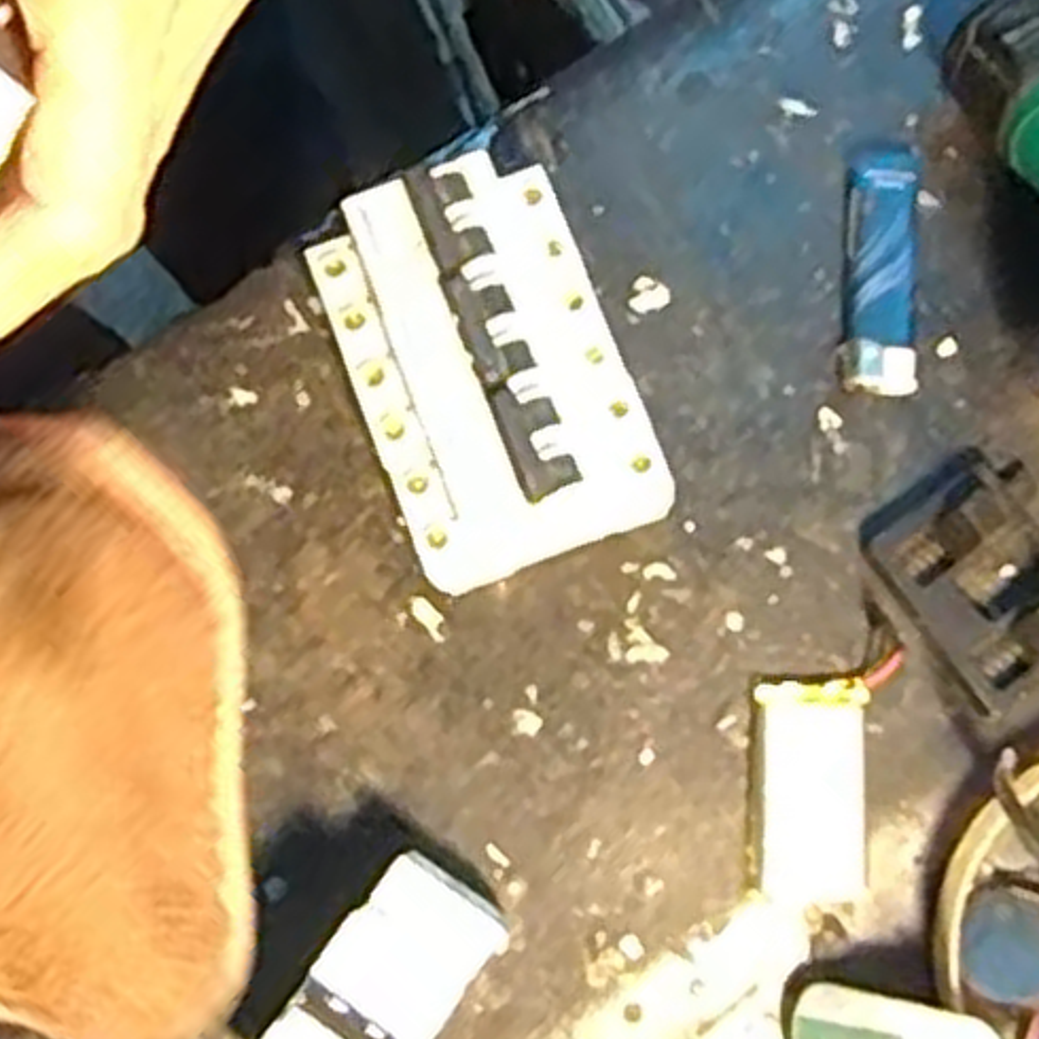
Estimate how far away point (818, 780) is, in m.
0.447
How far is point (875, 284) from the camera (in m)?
0.470
